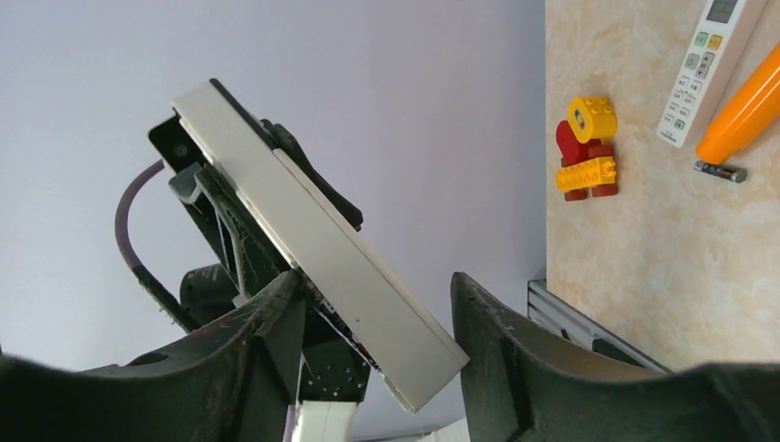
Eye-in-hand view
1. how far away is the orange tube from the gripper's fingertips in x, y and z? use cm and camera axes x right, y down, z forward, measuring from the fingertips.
27.0, -10.1, 14.2
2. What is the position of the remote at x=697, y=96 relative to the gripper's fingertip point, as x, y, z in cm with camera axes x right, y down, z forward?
27.0, -13.1, 19.2
